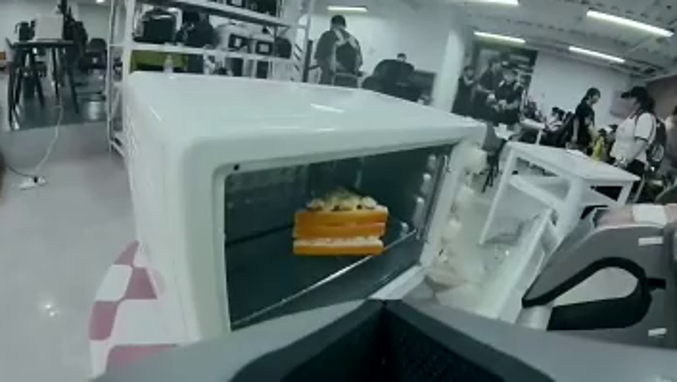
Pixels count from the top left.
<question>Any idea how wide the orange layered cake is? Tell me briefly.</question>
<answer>7.5 cm, roughly.</answer>
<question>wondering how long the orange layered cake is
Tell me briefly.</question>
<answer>10.9 cm, roughly.</answer>
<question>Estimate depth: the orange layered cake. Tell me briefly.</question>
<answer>32.8 cm or so.</answer>
